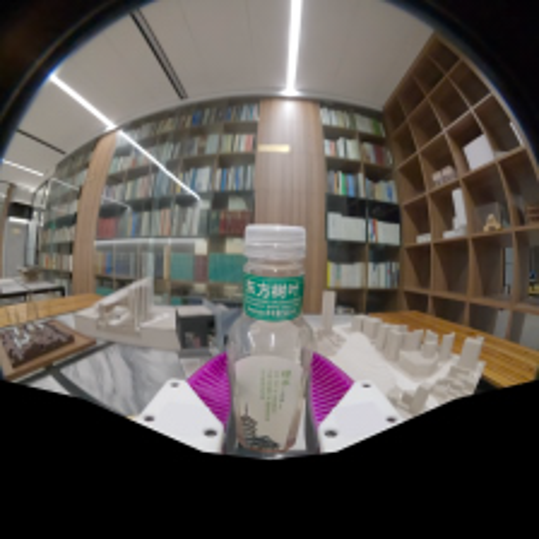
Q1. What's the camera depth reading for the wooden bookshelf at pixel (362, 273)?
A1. Approx. 2.111 metres.

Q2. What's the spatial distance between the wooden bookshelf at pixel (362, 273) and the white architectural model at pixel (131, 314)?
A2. Approx. 2.105 metres.

